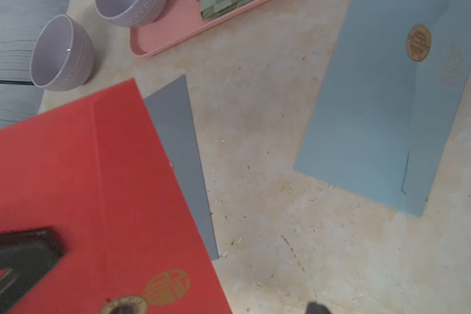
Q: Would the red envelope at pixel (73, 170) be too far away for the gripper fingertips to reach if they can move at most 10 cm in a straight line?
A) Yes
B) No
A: B)
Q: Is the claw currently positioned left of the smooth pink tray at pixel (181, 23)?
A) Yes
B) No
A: B)
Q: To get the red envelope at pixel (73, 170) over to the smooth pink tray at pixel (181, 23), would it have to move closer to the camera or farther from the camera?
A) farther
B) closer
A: A)
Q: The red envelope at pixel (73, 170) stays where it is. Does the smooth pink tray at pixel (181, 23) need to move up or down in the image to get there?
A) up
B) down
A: B)
